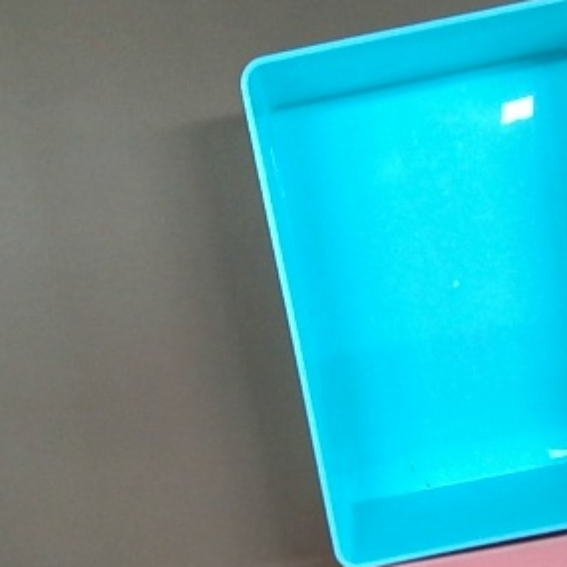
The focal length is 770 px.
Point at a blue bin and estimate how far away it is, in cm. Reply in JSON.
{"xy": [464, 170], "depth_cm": 55.3}
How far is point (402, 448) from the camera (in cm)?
59.0
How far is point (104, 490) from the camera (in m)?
0.59
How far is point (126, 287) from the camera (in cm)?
56.7
